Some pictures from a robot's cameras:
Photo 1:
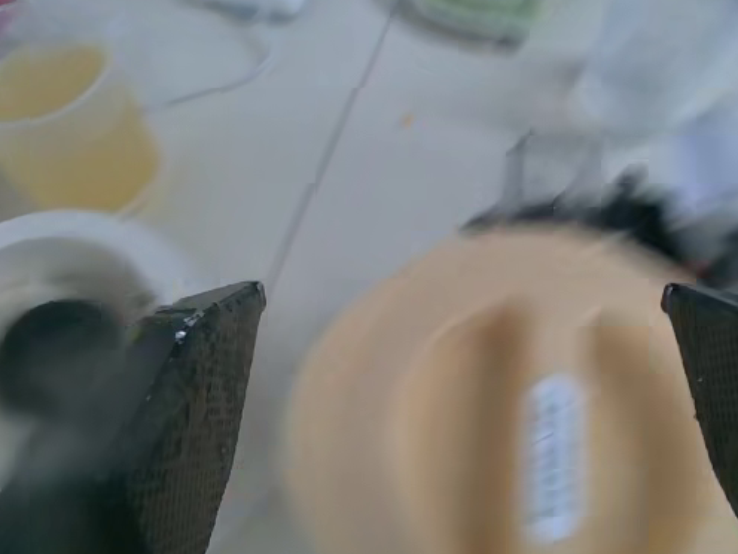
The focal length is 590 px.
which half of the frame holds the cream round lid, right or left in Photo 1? right
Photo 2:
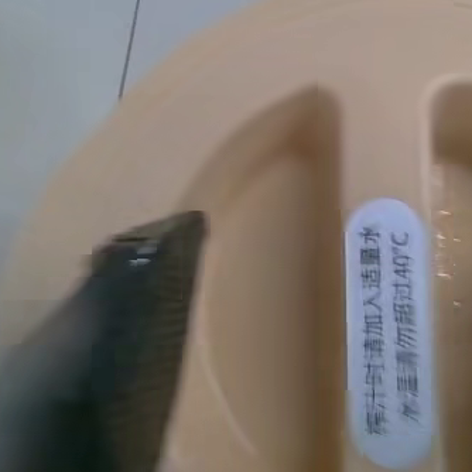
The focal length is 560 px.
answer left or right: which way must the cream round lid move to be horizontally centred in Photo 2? left
